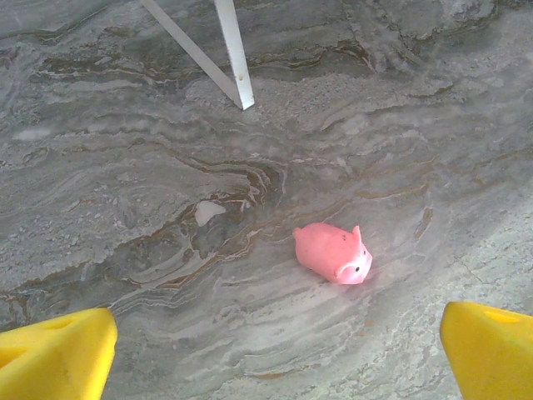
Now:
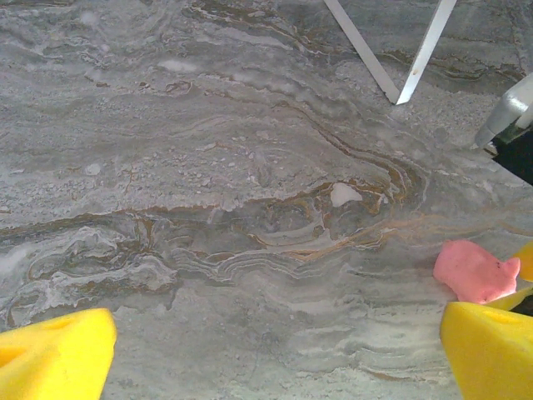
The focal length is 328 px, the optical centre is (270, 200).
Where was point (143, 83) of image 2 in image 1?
[0, 161]
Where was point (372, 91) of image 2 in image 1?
[222, 102]
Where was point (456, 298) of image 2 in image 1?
[325, 279]
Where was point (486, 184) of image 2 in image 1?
[340, 159]
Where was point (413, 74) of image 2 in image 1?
[240, 80]
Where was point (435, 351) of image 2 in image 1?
[315, 335]
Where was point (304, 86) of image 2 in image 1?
[157, 117]
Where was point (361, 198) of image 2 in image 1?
[224, 210]
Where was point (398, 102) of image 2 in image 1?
[245, 107]
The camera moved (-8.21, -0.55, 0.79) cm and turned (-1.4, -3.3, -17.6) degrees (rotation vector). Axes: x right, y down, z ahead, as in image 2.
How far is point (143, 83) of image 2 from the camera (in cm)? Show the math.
Same point in image 1: (0, 161)
Lens distortion: small
With the camera's turn undone = (0, 161) rotated by (1.4, 3.3, 17.6) degrees = (53, 81)
Disparity in x = 53 - 143 = -90 px
Pixels from centre = 53 - 270 = -217 px
Depth = (focal length * move right - pixels from centre * move ahead) / disparity = (328 * (-8.21) - (-217) * 0.79) / (-90) = (-2692.88 - (-171.43)) / (-90) = -2521.45 / (-90) = 28.0 cm
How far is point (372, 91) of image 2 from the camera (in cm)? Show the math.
Same point in image 1: (222, 102)
Lens distortion: small
With the camera's turn undone = (222, 102) rotated by (1.4, 3.3, 17.6) degrees = (274, 87)
Disparity in x = 274 - 372 = -98 px
Pixels from centre = 274 - 270 = 4 px
Depth = (focal length * move right - pixels from centre * move ahead) / disparity = (328 * (-8.21) - 4 * 0.79) / (-98) = (-2692.88 - 3.16) / (-98) = -2696.04 / (-98) = 27.5 cm
